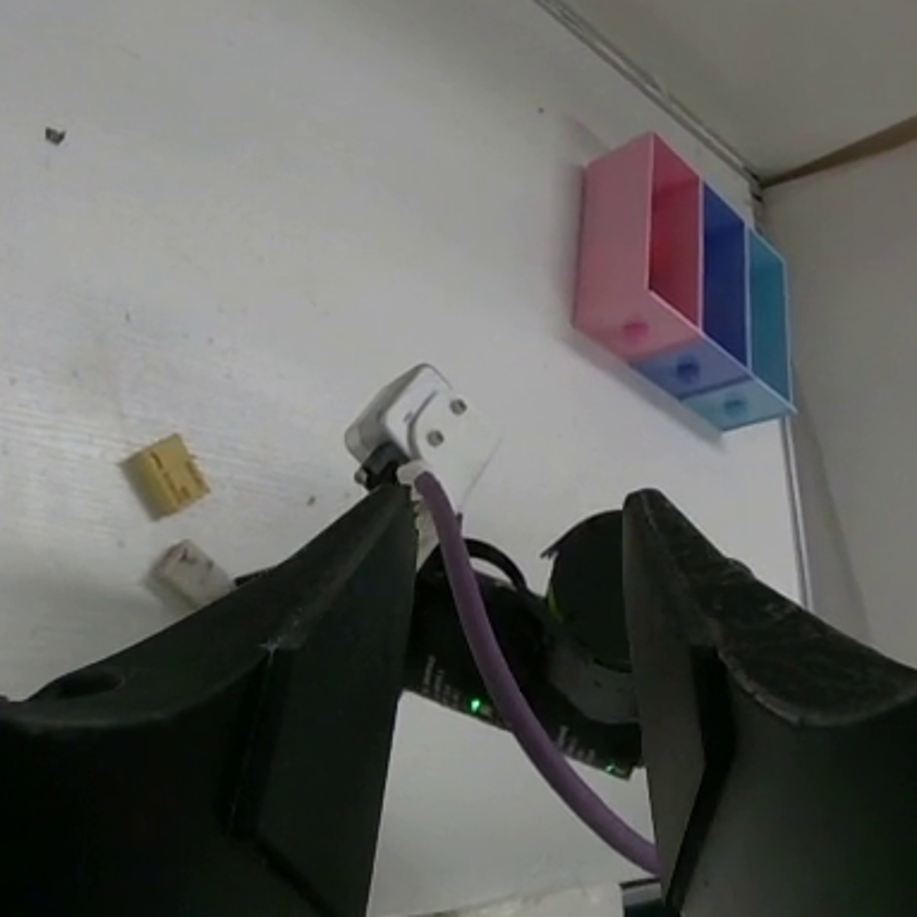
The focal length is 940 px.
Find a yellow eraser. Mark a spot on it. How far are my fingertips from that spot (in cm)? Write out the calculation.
Where the fingertips would meet: pixel (515, 501), depth ≈ 14.9 cm
Yellow eraser: pixel (166, 475), depth ≈ 42.7 cm
Forward = object depth - fingertip depth = 42.7 - 14.9 = 27.8 cm
Right of the fingertips ≈ -17.1 cm
Down from the fingertips ≈ 1.9 cm
Distance = √(forward² + right² + down²) = √(27.8² + (-17.1)² + 1.9²) = 32.7 cm
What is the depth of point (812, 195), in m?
1.11
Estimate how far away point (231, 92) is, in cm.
52.9
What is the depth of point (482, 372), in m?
0.63
